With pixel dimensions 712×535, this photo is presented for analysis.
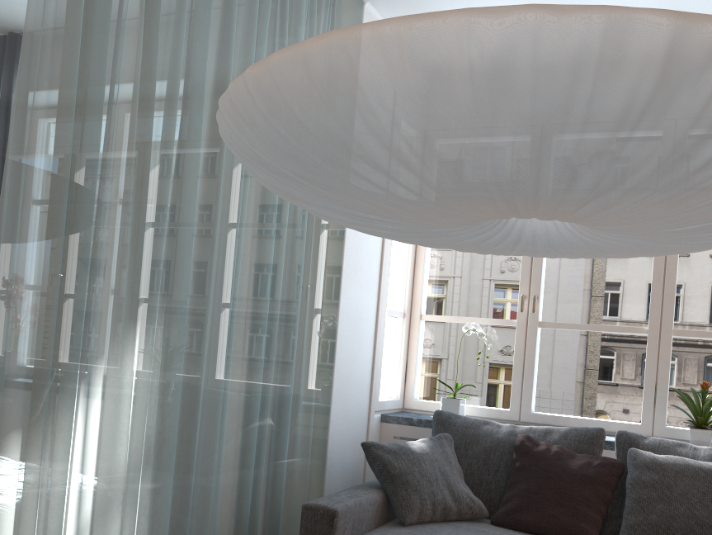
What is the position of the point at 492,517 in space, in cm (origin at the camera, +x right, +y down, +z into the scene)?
(59, 108, 306)

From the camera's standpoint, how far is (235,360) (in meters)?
2.66

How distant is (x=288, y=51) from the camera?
48.9 inches

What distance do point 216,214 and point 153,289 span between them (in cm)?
41

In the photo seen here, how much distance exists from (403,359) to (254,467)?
1.59 meters

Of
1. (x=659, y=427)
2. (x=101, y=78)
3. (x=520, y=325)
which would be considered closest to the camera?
(x=101, y=78)

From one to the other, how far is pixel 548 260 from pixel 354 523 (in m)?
59.6

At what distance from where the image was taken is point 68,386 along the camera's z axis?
1951 millimetres

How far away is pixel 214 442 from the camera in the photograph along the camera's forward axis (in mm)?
2551

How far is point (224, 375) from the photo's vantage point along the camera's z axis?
2.60 metres

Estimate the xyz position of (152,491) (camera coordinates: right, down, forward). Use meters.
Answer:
(-0.64, 0.70, 2.25)

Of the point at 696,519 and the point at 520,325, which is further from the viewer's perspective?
the point at 520,325

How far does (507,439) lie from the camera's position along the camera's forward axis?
3.32 meters

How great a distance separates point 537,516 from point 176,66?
2195mm

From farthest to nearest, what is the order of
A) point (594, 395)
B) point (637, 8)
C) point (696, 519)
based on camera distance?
point (594, 395), point (696, 519), point (637, 8)

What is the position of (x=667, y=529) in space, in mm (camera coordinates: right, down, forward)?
(1230, 1032, 2762)

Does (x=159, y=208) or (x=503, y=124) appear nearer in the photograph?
(x=503, y=124)

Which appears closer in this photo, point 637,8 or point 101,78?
point 637,8

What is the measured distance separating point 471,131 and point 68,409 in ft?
4.49

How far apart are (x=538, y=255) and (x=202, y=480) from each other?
1378 millimetres

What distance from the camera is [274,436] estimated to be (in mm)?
2917

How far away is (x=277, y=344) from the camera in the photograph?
2.93m

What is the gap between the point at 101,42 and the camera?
6.77ft
